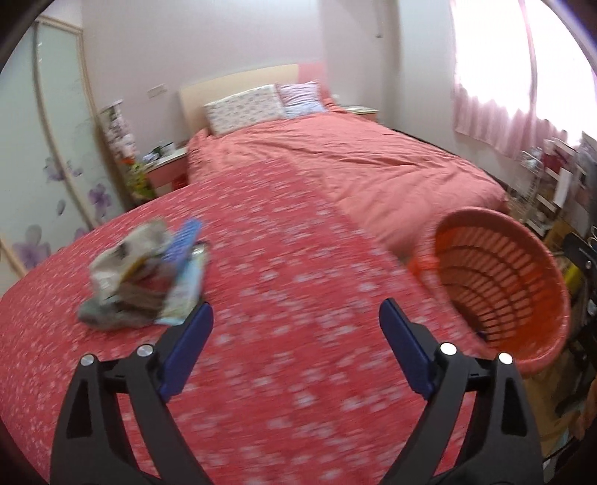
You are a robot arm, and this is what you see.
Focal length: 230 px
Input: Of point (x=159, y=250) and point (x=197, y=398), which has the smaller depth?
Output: Point (x=197, y=398)
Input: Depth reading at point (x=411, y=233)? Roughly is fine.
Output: Approx. 64cm
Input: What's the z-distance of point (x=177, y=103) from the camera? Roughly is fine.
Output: Approx. 165cm
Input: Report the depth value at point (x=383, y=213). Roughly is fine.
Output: Approx. 69cm
